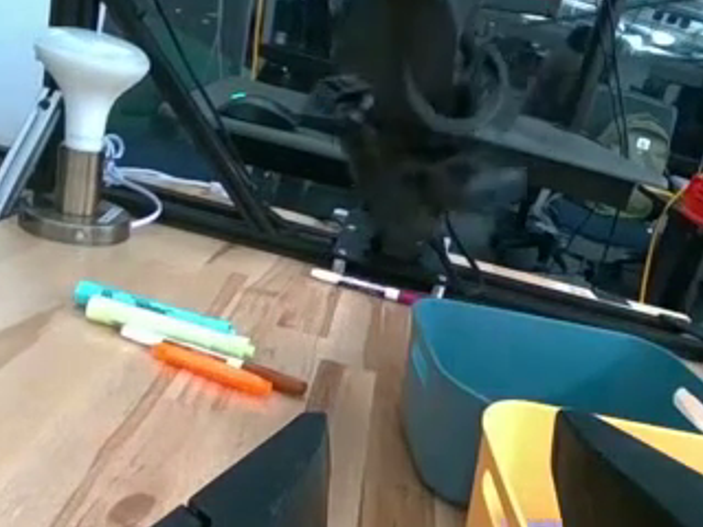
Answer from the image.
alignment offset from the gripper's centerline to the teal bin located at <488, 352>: Right 7 cm / down 15 cm.
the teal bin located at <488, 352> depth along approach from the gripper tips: 37 cm.
